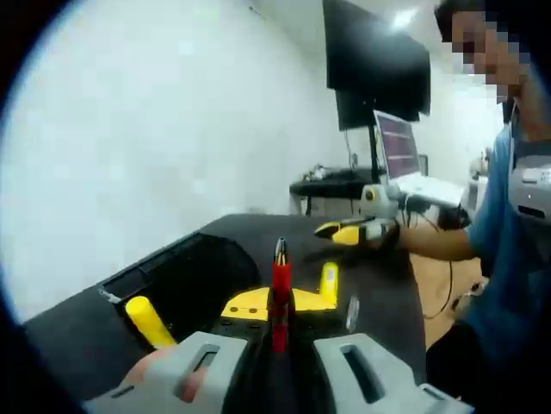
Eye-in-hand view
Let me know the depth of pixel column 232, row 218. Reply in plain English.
Along the camera's viewing axis, pixel column 232, row 218 is 75.3 cm out.
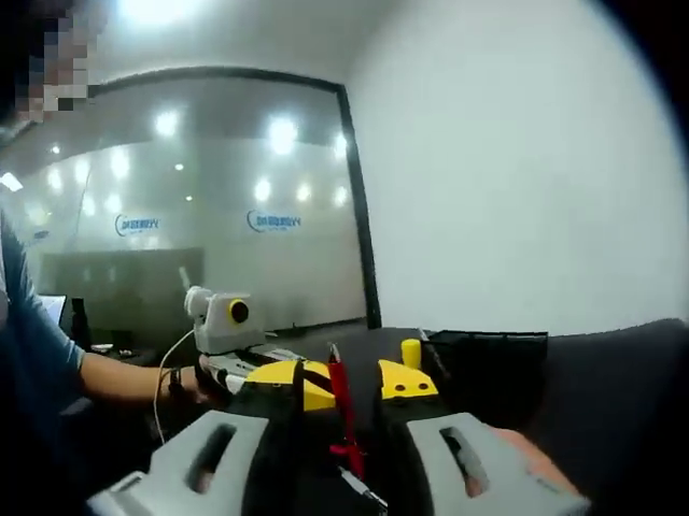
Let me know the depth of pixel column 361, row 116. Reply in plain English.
Along the camera's viewing axis, pixel column 361, row 116 is 113.2 cm out.
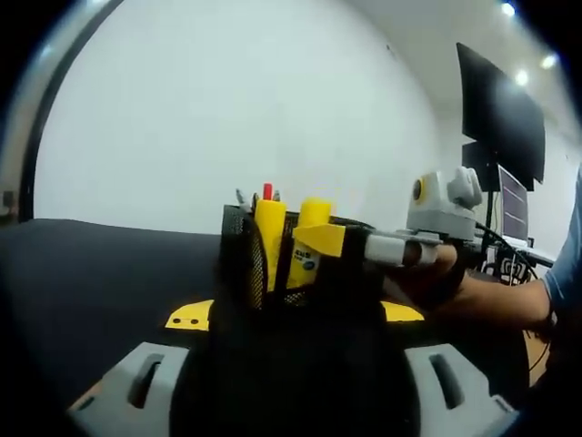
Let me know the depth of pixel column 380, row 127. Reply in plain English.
Along the camera's viewing axis, pixel column 380, row 127 is 92.4 cm out.
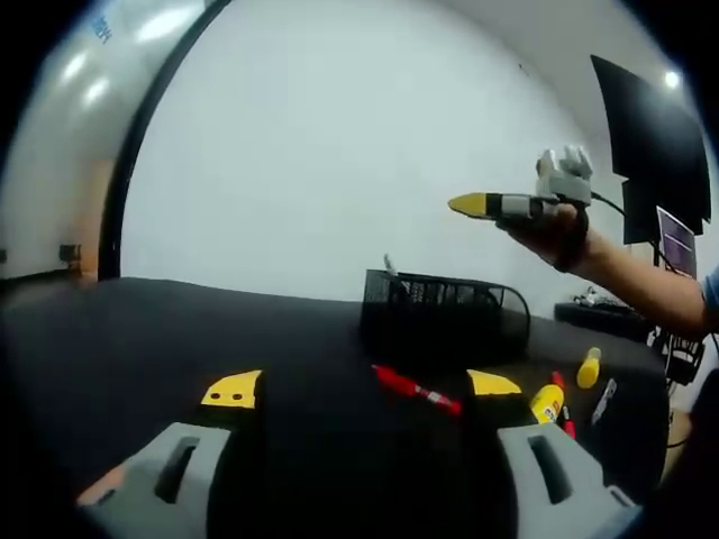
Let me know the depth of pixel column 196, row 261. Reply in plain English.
Along the camera's viewing axis, pixel column 196, row 261 is 48.3 cm out.
